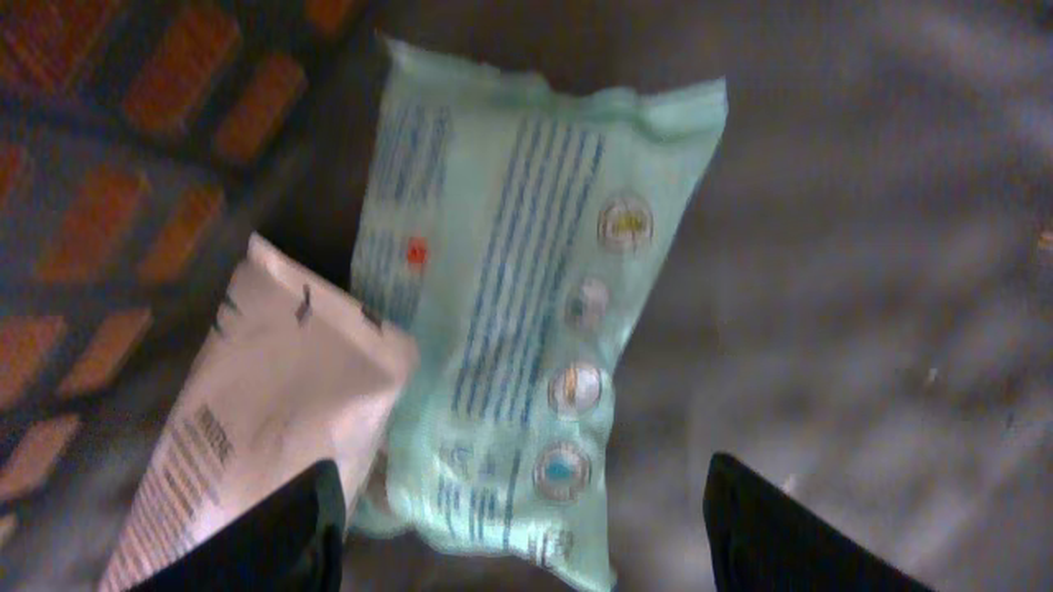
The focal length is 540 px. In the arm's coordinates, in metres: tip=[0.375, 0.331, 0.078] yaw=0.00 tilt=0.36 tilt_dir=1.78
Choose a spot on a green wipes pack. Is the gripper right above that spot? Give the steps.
Green wipes pack: at (532, 181)
Going straight down, the gripper lands at: (531, 442)
Error right in the picture ≈ 0.000 m
Error up in the picture ≈ 0.056 m
Picture right, in the arm's axes = (cos(yaw), sin(yaw)) = (cos(0.00), sin(0.00)) = (1.000, 0.000)
Picture up, in the arm's axes = (-sin(yaw), cos(yaw)) = (0.000, 1.000)
Move = error right · picture right + error up · picture up = 0.000 · (1.000, 0.000) + 0.056 · (0.000, 1.000) = (0.000, 0.056) m
New position = tip + move = (0.375, 0.331) + (0.000, 0.056) = (0.375, 0.387) m
Distance to move = √(0.000² + 0.056²) = 0.056 m
Lined up (within 0.02 m)? 0.056 ≥ 0.02, so no
